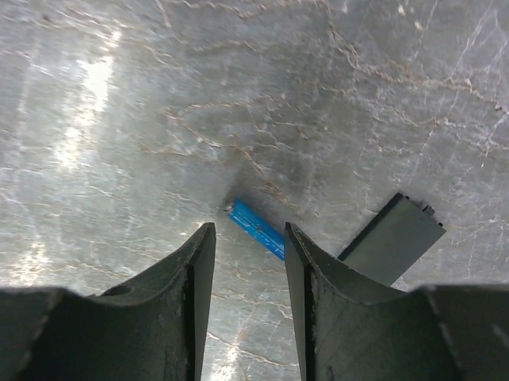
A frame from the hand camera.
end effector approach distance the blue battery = 8 mm
